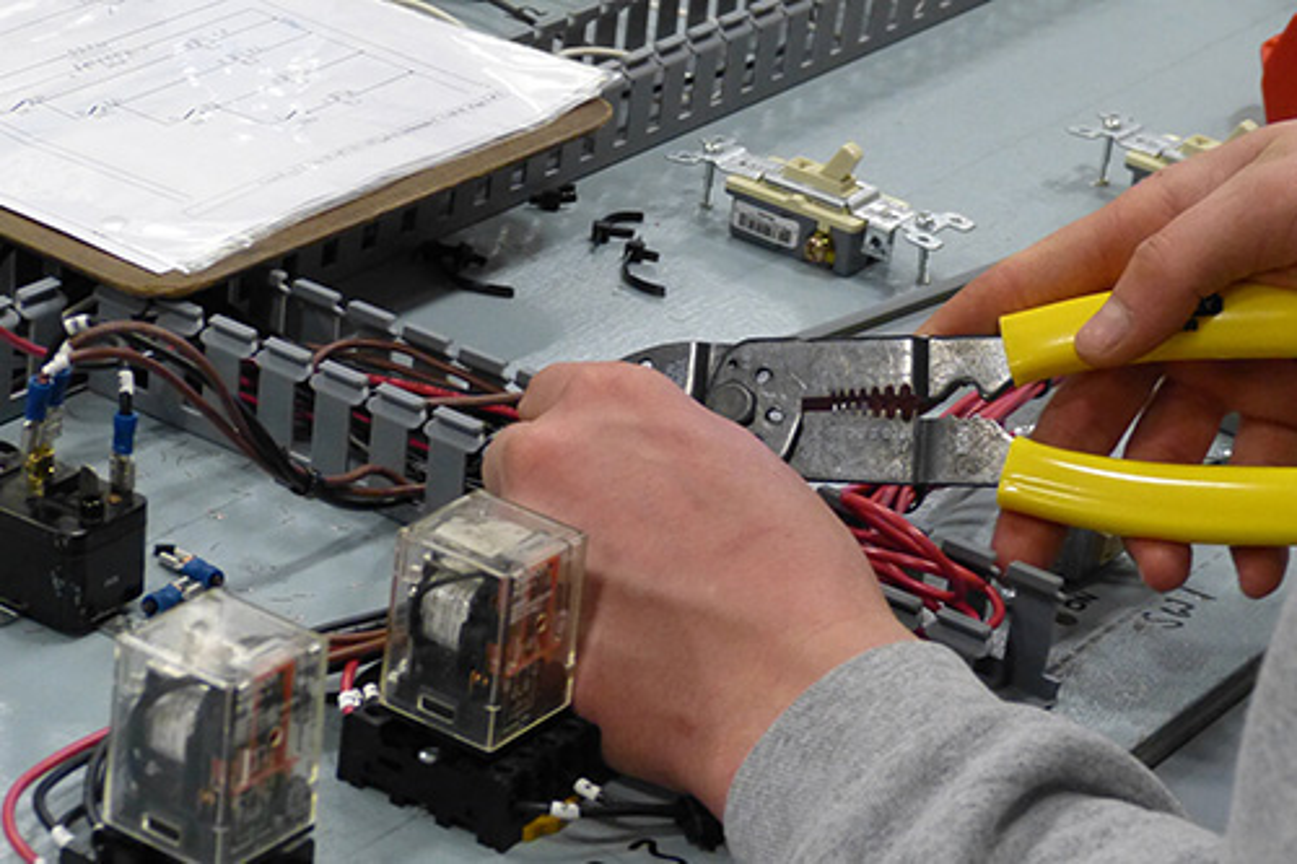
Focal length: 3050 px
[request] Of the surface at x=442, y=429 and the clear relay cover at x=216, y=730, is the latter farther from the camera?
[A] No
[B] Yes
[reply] [A] No
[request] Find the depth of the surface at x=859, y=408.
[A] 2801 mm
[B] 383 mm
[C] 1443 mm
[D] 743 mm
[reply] [D] 743 mm
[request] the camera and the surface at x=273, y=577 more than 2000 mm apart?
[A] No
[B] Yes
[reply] [A] No
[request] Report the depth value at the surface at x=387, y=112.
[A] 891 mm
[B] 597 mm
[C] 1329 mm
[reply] [A] 891 mm
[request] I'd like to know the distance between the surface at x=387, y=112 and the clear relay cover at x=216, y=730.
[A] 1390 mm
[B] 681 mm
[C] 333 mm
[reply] [C] 333 mm
